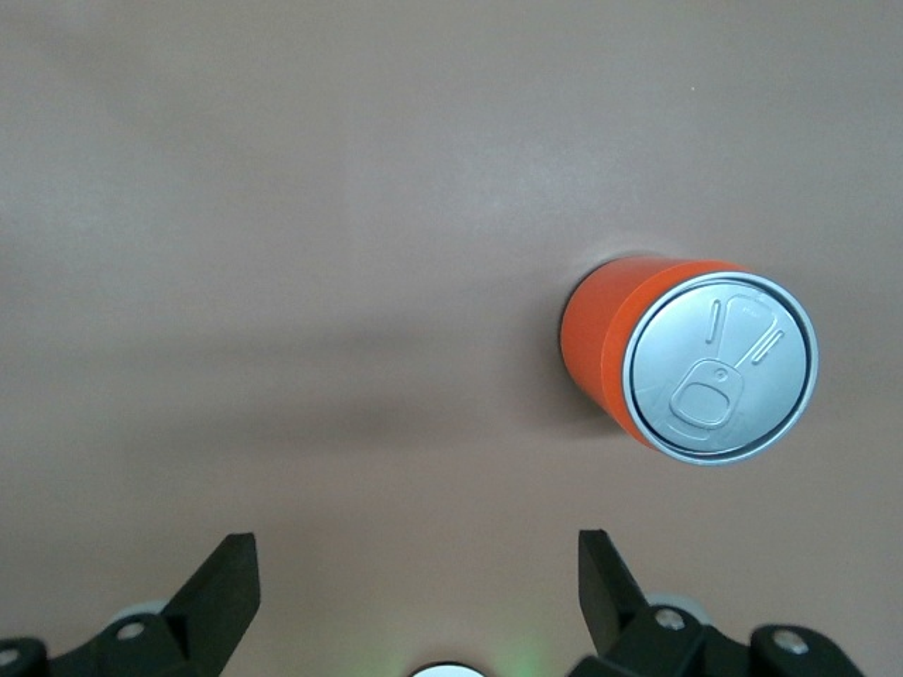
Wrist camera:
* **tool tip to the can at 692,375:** 14.0 inches
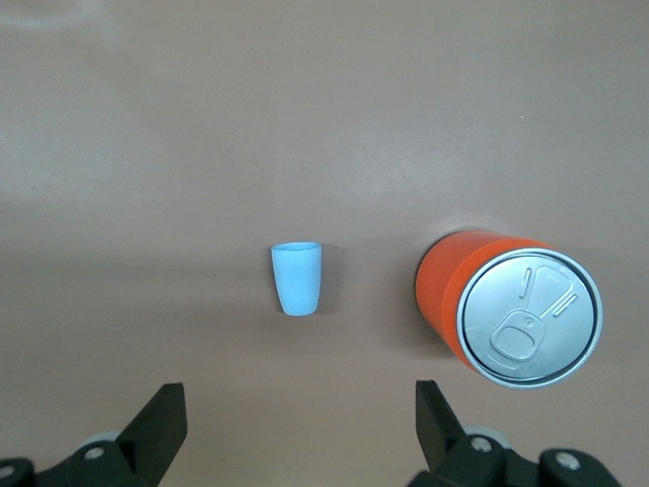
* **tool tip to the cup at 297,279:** 17.1 inches
